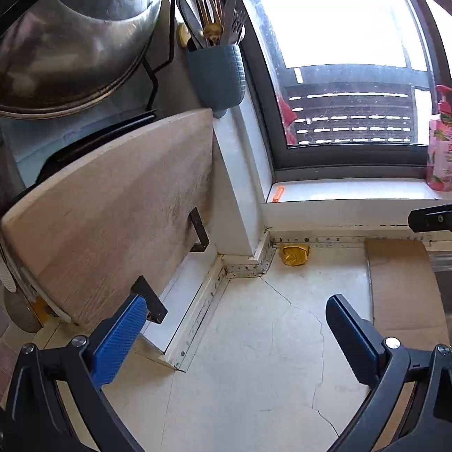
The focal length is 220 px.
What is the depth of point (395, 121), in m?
0.40
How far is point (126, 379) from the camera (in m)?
0.33
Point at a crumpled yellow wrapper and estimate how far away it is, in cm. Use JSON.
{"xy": [293, 255], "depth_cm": 46.9}
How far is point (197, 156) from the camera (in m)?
0.29
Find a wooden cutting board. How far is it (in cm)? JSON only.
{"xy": [113, 216], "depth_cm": 16.6}
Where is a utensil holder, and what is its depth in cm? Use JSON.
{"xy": [216, 76], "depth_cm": 25.6}
